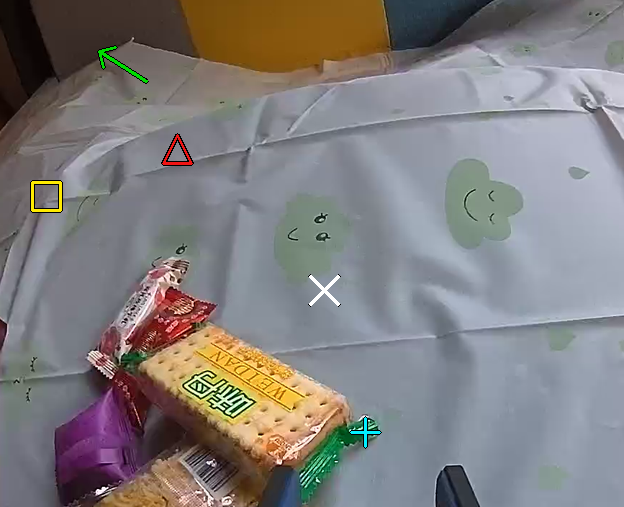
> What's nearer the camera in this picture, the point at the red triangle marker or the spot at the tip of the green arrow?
The point at the red triangle marker
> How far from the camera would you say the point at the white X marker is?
22.6 centimetres
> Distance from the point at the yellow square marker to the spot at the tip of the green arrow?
66.6 centimetres
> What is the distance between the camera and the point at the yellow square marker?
36.3 centimetres
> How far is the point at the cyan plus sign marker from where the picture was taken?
16.9 centimetres
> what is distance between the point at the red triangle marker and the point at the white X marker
20.4 centimetres
